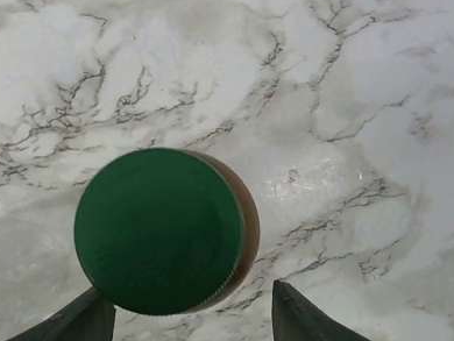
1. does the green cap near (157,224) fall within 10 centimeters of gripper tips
yes
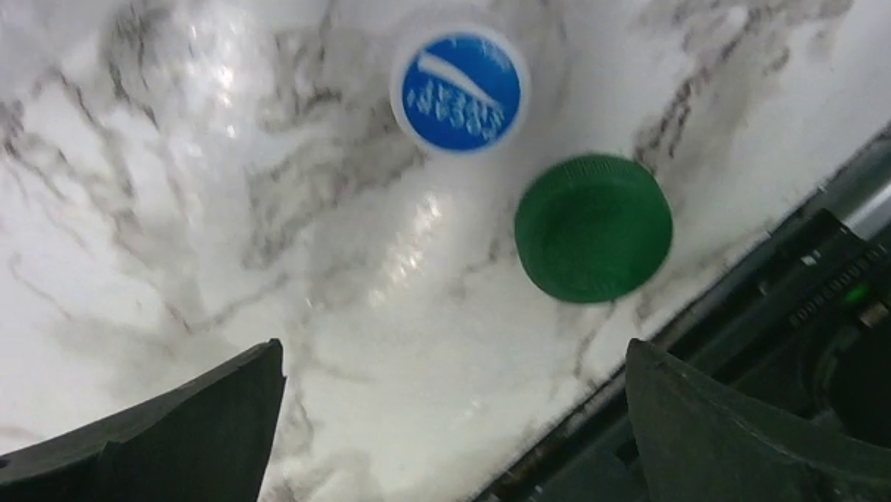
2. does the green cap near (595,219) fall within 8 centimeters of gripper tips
yes
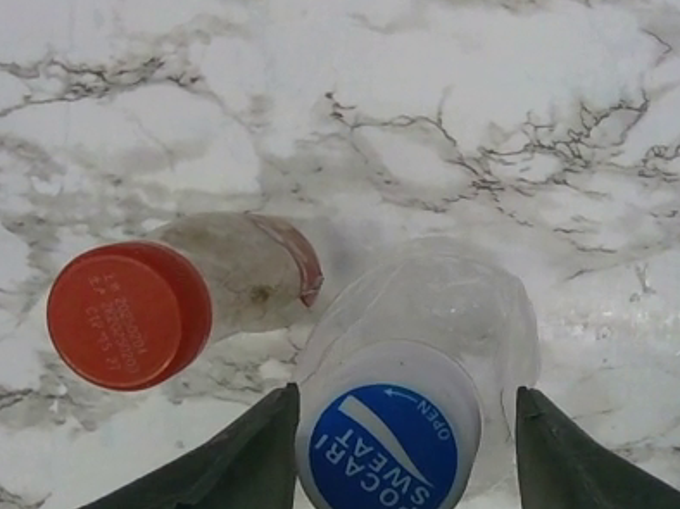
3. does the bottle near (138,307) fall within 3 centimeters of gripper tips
no
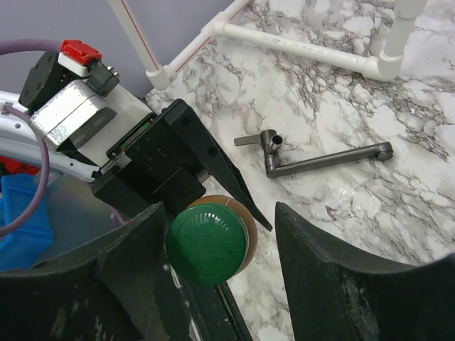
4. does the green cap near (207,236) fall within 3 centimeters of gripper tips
yes
